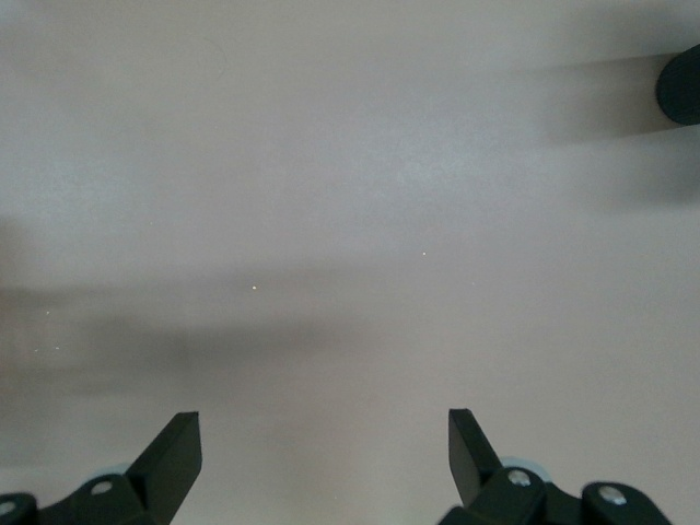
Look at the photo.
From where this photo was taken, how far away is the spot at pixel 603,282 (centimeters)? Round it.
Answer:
Maybe 59 centimeters.
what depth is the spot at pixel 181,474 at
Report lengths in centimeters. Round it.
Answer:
Maybe 14 centimeters.
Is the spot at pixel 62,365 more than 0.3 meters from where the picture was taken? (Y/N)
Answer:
Y
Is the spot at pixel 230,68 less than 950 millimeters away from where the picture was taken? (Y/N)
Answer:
Y
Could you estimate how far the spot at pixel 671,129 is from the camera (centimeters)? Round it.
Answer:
Approximately 56 centimeters.
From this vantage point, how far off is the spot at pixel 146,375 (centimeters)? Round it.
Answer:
It's roughly 63 centimeters from the lens.
